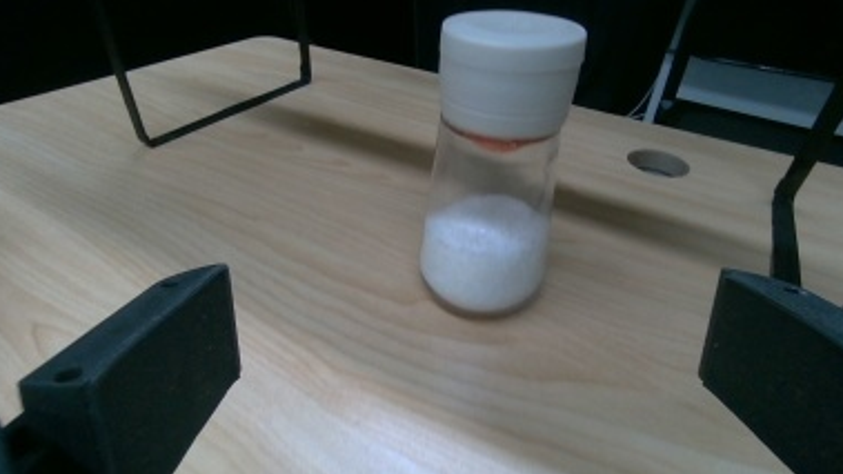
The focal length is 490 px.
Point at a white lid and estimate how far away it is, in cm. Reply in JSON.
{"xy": [512, 52], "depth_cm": 15.6}
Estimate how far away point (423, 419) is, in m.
0.172
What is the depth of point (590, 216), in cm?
28.2
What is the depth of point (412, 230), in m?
0.264
